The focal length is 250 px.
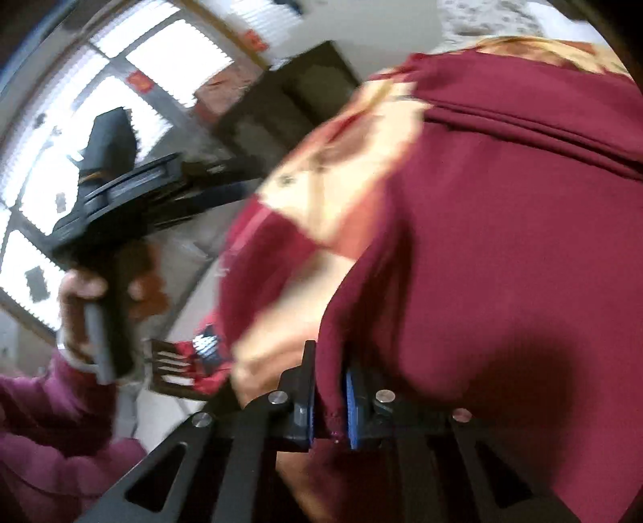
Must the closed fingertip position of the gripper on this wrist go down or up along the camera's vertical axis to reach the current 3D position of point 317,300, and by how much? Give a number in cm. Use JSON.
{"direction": "up", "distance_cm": 2.3}

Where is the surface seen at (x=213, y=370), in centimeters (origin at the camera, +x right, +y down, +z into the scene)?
(-26.9, 20.9, 54.1)

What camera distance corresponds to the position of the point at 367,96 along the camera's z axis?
1.174 ft

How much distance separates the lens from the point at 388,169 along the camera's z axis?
0.783ft

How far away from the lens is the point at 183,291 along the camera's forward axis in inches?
83.27

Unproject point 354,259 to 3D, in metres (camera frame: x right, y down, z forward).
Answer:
(0.026, -0.021, 0.208)

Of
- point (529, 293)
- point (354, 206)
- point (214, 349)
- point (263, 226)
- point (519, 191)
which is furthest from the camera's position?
point (214, 349)

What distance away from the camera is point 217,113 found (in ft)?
4.644

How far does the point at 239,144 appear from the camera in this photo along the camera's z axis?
5.862ft

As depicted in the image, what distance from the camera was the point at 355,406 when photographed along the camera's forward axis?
0.251ft

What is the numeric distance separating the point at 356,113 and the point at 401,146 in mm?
171

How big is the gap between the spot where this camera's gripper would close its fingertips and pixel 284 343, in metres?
0.089

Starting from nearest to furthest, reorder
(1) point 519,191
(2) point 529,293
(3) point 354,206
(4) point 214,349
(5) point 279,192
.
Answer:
(2) point 529,293 < (1) point 519,191 < (3) point 354,206 < (5) point 279,192 < (4) point 214,349

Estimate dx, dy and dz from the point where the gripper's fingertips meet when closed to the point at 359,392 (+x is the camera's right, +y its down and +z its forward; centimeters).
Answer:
(1.2, 0.2, -4.7)

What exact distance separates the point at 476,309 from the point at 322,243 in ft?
0.529

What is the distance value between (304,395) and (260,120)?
153.1cm

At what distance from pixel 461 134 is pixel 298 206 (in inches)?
8.08

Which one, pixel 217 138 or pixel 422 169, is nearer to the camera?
pixel 422 169

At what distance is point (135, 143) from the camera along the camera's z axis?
0.533 feet

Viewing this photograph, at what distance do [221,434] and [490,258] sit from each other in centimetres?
16.1

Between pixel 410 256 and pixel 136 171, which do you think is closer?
pixel 136 171

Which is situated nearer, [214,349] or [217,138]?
[214,349]

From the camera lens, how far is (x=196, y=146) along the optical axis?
5.600ft

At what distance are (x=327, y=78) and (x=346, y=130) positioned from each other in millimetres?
1777

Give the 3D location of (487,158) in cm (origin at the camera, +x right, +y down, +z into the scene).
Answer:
(14.4, -11.1, 16.2)

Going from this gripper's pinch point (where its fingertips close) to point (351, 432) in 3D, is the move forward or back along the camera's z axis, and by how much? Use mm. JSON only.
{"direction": "back", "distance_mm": 57}

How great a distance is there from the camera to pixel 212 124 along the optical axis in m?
1.559
